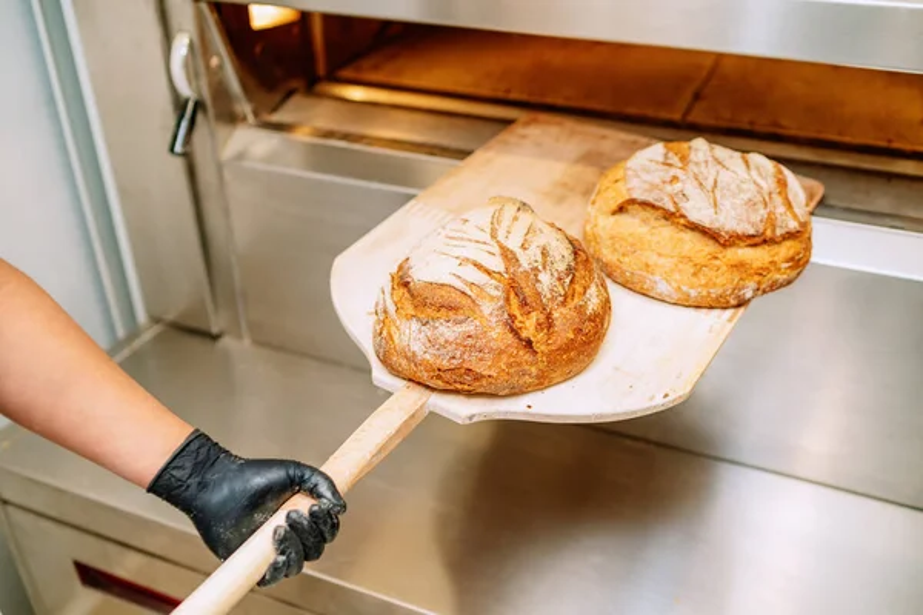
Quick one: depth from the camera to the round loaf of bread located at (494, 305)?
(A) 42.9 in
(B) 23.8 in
A
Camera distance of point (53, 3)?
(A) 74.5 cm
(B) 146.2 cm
B
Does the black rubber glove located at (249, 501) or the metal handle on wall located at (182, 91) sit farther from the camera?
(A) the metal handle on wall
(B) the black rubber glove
A
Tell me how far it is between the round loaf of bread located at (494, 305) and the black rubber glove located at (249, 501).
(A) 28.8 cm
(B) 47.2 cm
A
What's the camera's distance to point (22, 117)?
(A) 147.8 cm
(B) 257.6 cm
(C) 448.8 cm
A
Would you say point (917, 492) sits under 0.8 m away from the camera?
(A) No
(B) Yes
A
